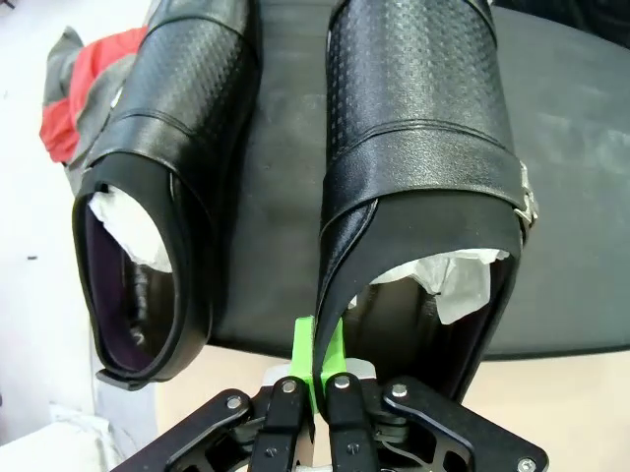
Estimate how far the surface at column 63, row 194 lies from the black stand at column 576, row 206 in the physical scene. Report lengths in mm.
Answer: 1778 millimetres.
What's the distance to the surface at column 274, row 344 from the camera position? Report lengths in mm.
Answer: 239 millimetres.
Measured from the camera, is the surface at column 20, row 148 farther than the black stand at column 576, row 206?
Answer: Yes.
The surface at column 590, row 138 — depth? Report lengths in mm.
Answer: 195 millimetres.
am i right that the surface at column 49, row 176 is further from camera than the surface at column 285, row 385
Answer: Yes.
What's the distance from my viewpoint to the surface at column 63, row 194? Report lengths in mm.
Answer: 1346 millimetres.
Depth of the surface at column 57, row 411 from the viewer? Report lengths in mm.
Answer: 1254 millimetres.
